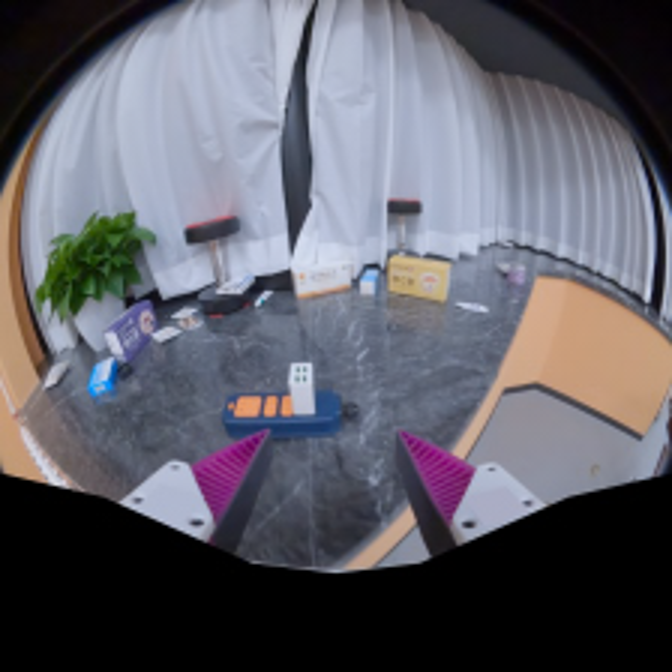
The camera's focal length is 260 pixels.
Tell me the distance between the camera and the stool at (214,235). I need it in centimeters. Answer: Relative to the camera, the stool at (214,235) sits at a depth of 59.9 cm.
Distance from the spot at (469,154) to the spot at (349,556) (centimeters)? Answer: The spot at (349,556) and the spot at (469,154) sit about 135.5 cm from each other.
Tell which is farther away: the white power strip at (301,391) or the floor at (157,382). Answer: In terms of distance to the camera, between the white power strip at (301,391) and the floor at (157,382) the larger belongs to the floor.
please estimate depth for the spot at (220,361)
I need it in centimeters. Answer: Seen from the camera, the spot at (220,361) lies at a depth of 50.4 cm.
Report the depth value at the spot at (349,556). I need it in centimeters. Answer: The z-distance from the camera to the spot at (349,556) is 19.3 cm.
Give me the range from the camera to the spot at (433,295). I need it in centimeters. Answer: The spot at (433,295) has a depth from the camera of 69.3 cm.
